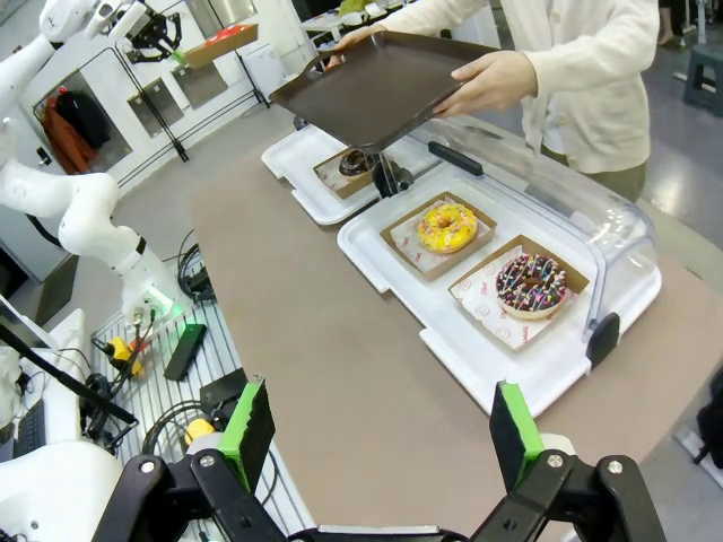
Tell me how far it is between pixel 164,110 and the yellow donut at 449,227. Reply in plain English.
Best guess: 3.997 m.

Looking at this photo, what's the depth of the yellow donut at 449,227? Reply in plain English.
I'd estimate 0.615 m.

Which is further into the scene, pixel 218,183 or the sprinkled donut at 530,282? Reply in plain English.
Pixel 218,183 is the farther one.

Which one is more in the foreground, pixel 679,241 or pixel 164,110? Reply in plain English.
The closer one is pixel 679,241.

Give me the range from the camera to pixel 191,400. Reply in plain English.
The depth is 0.764 m.

